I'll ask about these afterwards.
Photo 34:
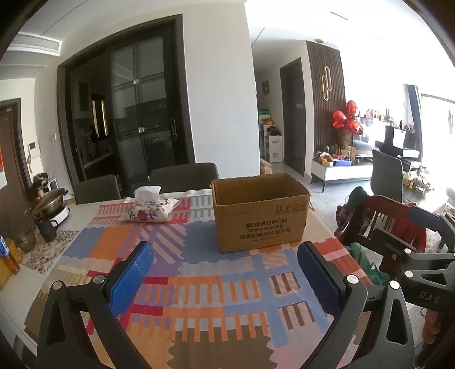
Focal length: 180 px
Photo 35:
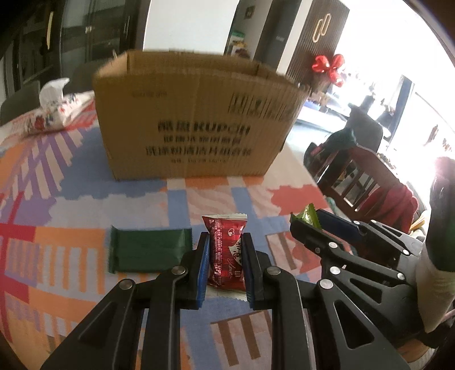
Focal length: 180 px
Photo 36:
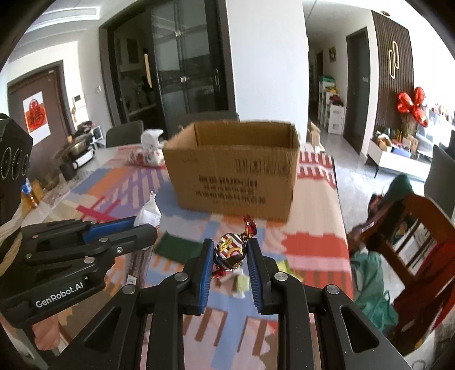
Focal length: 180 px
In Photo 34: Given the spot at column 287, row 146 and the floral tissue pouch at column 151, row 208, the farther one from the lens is the spot at column 287, row 146.
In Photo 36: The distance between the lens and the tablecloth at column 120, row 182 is 0.5 meters.
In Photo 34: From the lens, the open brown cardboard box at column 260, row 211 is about 0.4 meters away.
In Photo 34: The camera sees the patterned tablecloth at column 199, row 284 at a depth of 0.3 meters.
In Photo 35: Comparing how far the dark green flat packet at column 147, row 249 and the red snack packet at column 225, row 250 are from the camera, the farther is the dark green flat packet.
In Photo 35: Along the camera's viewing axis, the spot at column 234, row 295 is 0.1 meters out.
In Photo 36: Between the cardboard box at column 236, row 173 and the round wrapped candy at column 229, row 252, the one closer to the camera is the round wrapped candy.
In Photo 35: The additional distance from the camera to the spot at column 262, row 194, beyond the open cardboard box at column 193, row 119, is 0.1 meters.
